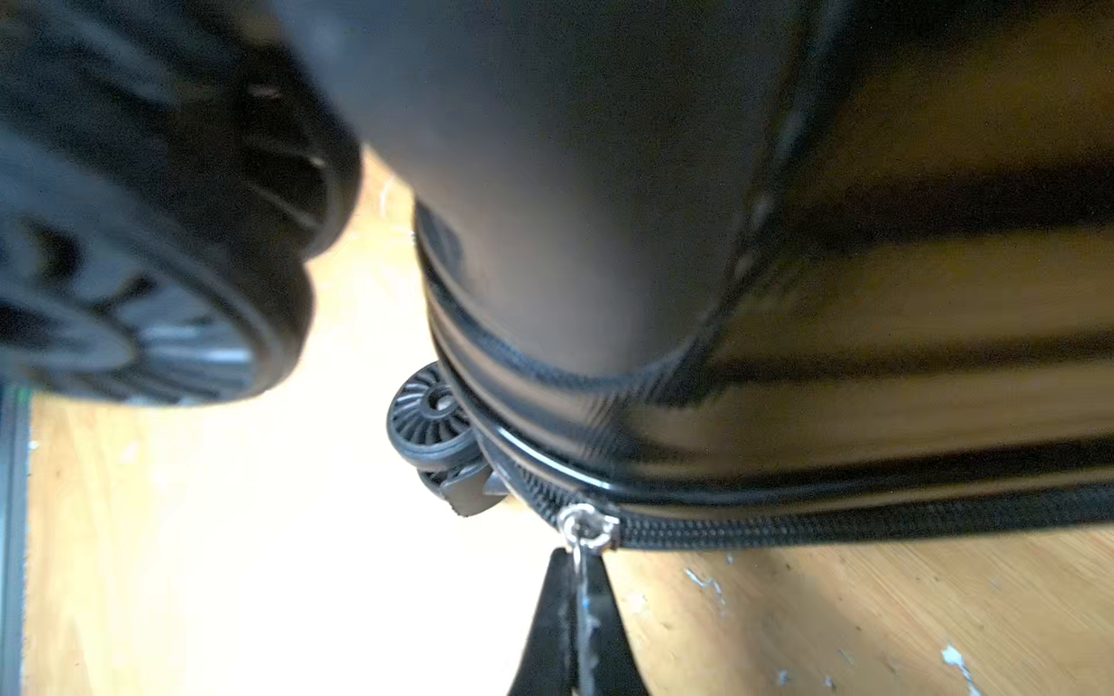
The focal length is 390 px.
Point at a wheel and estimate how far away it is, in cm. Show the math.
Pixel: (431, 433)
Opposite edges: (403, 384), (452, 468)
Size in pixels = sqrt((452 - 403)^2 + (468 - 384)^2) = 97 px
Physical size: about 4.0 cm
Distance = focal length * physical size / size in pixels = 390 * 4.0 / 97 = 16.1 cm
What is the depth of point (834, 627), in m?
0.152
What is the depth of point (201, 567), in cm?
19.1
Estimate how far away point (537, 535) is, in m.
0.179
